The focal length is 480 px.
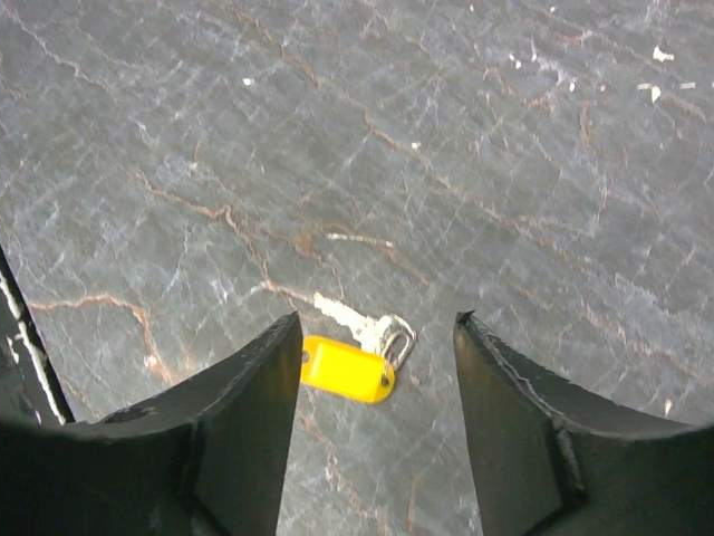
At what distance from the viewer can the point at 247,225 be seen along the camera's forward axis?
0.823 ft

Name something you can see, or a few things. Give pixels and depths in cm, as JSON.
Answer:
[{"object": "yellow key", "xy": [349, 367], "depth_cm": 21.4}]

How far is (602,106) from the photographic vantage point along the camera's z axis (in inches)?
9.61

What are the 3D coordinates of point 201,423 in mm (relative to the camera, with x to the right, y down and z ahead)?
(-22, 22, 70)

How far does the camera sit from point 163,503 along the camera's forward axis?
5.7cm

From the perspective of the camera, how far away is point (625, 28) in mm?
257

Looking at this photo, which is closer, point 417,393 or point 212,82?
point 417,393

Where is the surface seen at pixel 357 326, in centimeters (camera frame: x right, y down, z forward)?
(0.1, 2.7, 22.7)

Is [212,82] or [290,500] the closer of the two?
[290,500]

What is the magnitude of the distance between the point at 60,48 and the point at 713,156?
37.6 cm

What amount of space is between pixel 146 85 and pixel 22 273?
0.408 feet

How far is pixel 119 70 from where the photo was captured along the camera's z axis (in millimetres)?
294

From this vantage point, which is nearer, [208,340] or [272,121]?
[208,340]

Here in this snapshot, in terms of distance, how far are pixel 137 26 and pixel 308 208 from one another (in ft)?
0.560

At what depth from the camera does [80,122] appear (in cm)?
28.6

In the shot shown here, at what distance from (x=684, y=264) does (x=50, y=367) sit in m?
0.307

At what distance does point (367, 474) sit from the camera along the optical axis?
206mm

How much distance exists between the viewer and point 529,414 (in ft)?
0.236
